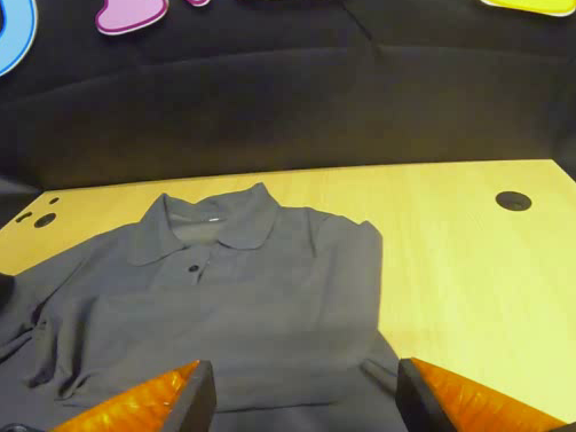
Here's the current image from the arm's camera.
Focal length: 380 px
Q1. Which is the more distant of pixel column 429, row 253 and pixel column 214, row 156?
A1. pixel column 214, row 156

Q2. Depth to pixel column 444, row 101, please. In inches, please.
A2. 18.7 inches

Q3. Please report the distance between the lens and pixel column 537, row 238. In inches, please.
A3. 13.9 inches

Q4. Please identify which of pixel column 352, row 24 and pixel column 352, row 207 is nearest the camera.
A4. pixel column 352, row 24

